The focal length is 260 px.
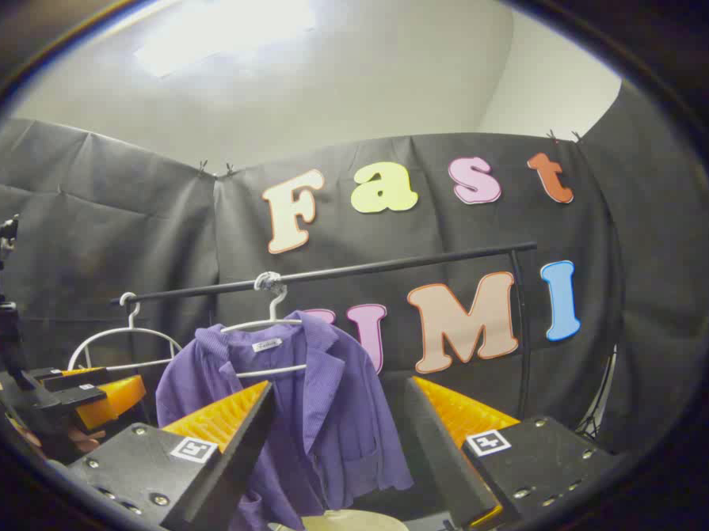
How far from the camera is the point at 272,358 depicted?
1.323ft

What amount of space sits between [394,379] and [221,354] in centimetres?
57.3

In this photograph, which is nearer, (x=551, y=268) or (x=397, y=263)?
(x=397, y=263)

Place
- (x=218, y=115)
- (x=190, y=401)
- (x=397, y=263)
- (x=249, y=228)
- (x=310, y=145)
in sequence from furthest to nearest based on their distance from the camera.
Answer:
(x=218, y=115) > (x=310, y=145) > (x=249, y=228) > (x=397, y=263) > (x=190, y=401)

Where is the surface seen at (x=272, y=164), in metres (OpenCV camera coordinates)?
(-0.360, -0.523, 1.015)

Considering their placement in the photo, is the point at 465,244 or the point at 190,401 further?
the point at 465,244

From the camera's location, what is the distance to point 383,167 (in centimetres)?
91.3

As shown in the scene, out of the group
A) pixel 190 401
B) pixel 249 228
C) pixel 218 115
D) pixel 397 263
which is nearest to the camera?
pixel 190 401

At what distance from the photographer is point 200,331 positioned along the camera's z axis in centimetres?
31.1

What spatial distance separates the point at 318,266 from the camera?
2.727ft

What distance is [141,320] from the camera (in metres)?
0.536

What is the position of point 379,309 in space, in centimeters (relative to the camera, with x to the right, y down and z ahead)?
(7.9, 15.1, 76.5)

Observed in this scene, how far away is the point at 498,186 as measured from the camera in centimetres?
83.0

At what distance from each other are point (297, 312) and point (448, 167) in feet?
2.770

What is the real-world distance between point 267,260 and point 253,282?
476mm

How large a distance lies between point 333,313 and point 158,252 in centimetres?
63.3

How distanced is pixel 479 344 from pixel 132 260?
111.3 cm

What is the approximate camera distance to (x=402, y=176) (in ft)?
2.913

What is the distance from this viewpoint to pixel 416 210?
0.838 metres

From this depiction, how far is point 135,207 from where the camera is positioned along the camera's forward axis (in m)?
0.578

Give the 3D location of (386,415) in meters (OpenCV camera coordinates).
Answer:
(0.075, 0.363, 0.456)

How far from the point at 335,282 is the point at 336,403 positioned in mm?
465

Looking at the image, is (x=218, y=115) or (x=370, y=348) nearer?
(x=370, y=348)
